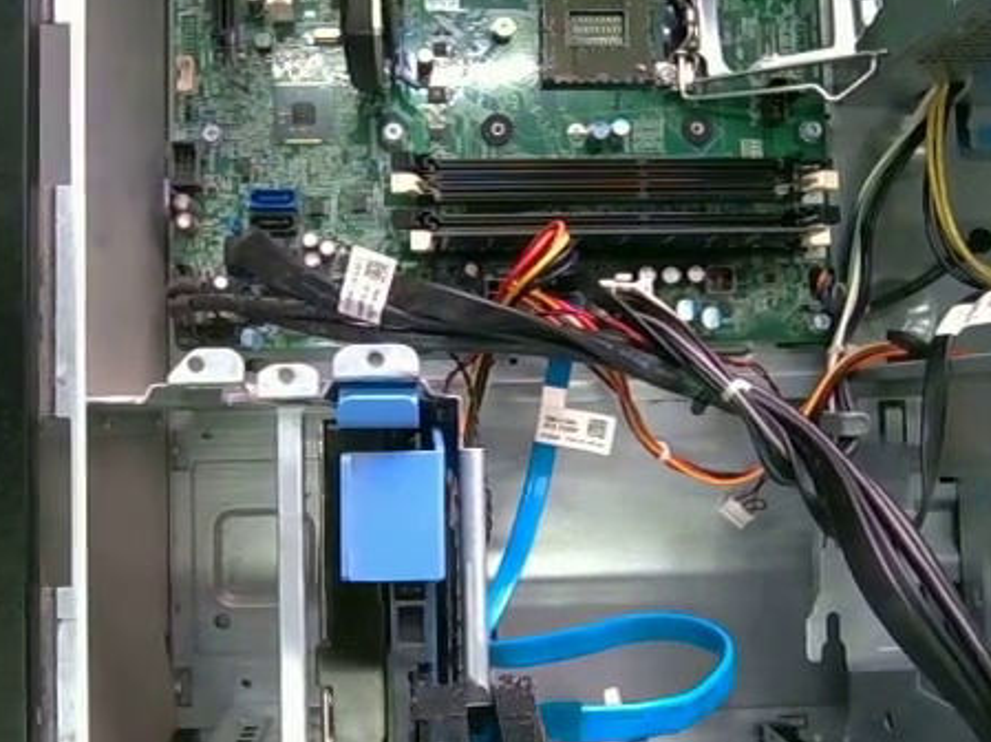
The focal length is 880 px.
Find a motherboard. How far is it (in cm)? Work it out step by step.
Location: (431, 34)
Endpoints: (171, 92), (813, 92)
Apparent size = 813 - 171 = 642 px
Actual size ~ 23.6 cm
Depth = focal length * actual size / apparent size = 880 * 23.6 / 642 = 32.3 cm
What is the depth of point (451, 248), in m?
0.307
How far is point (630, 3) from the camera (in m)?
0.326
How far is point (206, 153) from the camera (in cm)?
31.7
